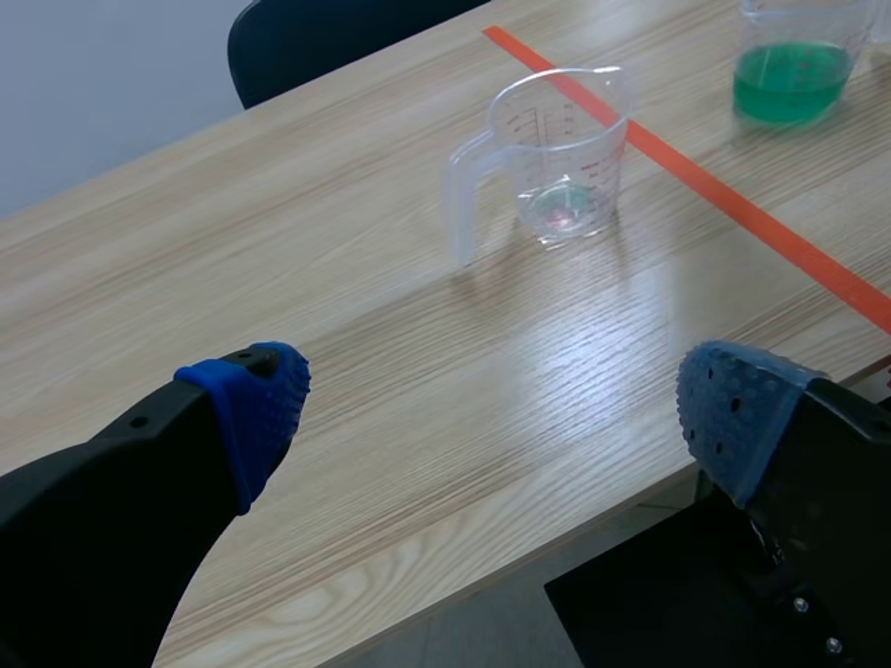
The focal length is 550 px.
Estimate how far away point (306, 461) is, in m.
0.331
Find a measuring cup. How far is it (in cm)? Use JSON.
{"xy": [558, 153], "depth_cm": 32.8}
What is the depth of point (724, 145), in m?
0.415
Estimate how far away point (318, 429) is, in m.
0.342
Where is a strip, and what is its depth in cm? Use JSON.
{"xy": [861, 295], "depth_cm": 31.3}
